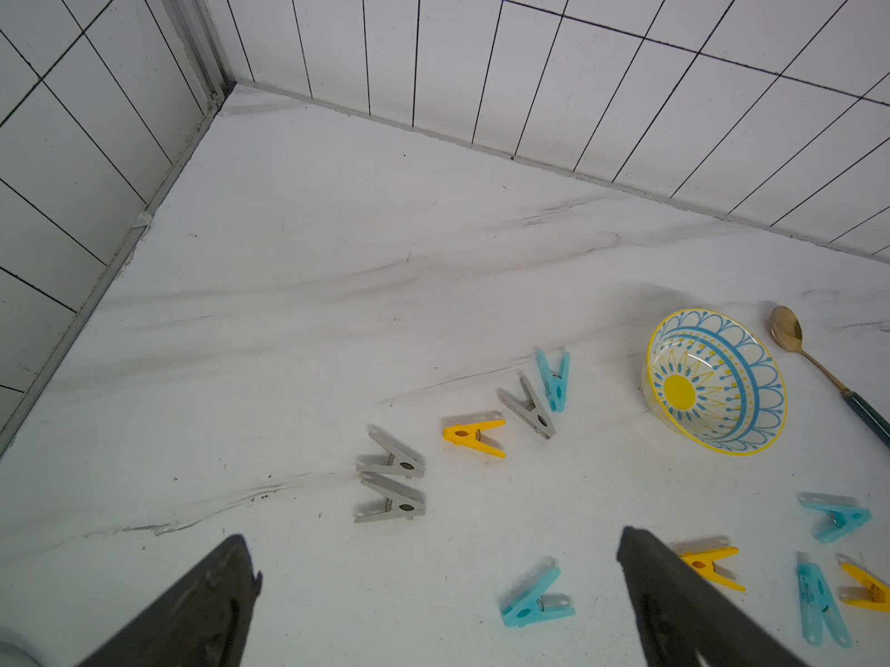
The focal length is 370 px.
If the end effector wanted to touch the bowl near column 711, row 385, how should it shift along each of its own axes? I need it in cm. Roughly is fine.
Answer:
Right by 27 cm, down by 11 cm, forward by 24 cm.
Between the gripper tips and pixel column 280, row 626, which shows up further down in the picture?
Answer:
Pixel column 280, row 626.
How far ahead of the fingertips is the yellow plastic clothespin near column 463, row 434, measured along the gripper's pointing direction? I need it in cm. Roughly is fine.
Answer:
19 cm.
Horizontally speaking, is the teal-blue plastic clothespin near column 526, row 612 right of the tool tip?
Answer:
Yep.
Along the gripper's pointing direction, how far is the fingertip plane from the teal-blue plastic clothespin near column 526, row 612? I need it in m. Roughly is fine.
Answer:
0.10 m.
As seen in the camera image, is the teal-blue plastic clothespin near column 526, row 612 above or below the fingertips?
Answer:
Below.
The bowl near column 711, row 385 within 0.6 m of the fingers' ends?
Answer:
Yep.
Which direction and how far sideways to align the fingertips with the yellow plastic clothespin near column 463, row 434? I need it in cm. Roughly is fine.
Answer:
Right by 3 cm.
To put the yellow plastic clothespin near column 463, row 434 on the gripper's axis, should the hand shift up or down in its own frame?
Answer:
Down.
